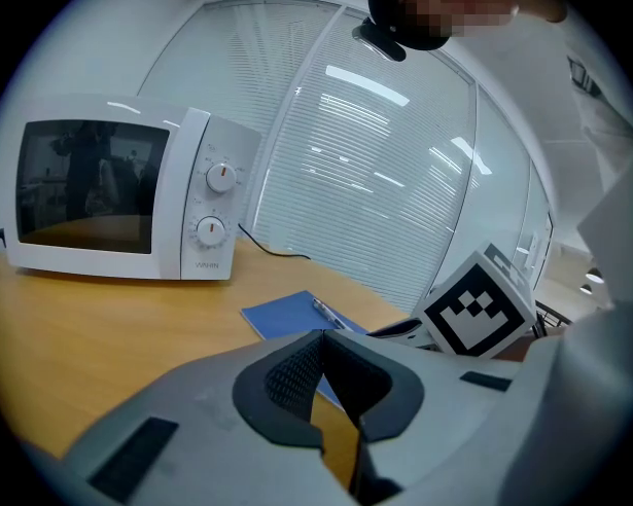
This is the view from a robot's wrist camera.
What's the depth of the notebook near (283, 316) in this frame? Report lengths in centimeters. That's 22.8 centimeters.
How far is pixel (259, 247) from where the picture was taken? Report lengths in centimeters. 49.6 centimeters, roughly.
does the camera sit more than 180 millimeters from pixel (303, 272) yes
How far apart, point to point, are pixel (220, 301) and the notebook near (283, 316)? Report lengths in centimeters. Straight line: 9.9 centimeters.
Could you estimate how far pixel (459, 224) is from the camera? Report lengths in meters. Approximately 0.725 meters.
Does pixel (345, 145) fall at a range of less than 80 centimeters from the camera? yes
